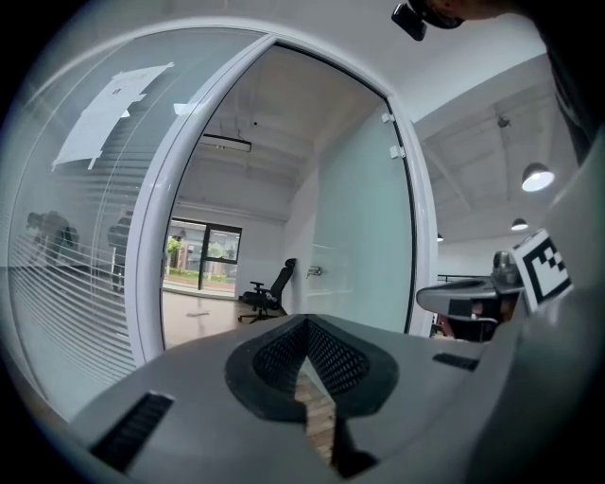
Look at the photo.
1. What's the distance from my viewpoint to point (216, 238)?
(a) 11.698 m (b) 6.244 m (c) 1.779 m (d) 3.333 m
d
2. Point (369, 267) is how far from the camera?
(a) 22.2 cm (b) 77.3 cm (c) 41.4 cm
b
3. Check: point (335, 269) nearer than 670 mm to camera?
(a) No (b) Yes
a
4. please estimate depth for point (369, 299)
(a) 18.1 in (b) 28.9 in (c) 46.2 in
b
